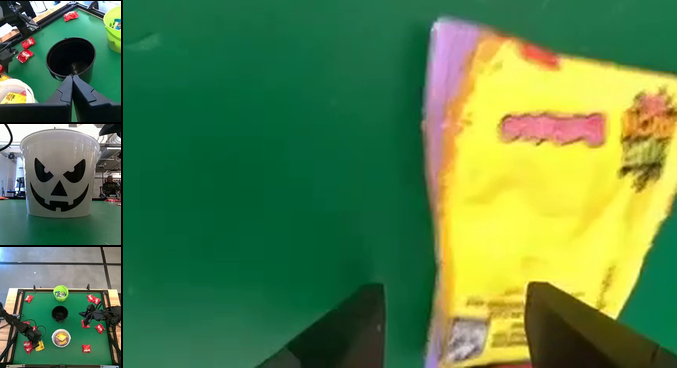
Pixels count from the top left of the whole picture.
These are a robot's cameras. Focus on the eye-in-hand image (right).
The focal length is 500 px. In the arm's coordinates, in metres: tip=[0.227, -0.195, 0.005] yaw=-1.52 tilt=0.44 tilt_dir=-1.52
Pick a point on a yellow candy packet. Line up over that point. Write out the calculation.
Yellow candy packet: pixel (560, 209)
Where the gripper would land: (450, 297)
Gap right in the picture ≈ 0.026 m
Gap up in the picture ≈ 0.019 m
Picture right, in the arm's axes = (cos(yaw), sin(yaw)) = (cos(-1.52), sin(-1.52)) = (0.051, -0.999)
Picture up, in the arm's axes = (-sin(yaw), cos(yaw)) = (0.999, 0.051)
Move = gap right × picture right + gap up × picture up = 0.026 × (0.051, -0.999) + 0.019 × (0.999, 0.051) = (0.020, -0.025) m
Goal = tip + move = (0.227, -0.195) + (0.020, -0.025) = (0.247, -0.220) m
Length of the move = √(0.020² + (-0.025)²) = 0.032 m
Lined up to begin with (within 0.02 m)? 0.032 ≥ 0.02, so no
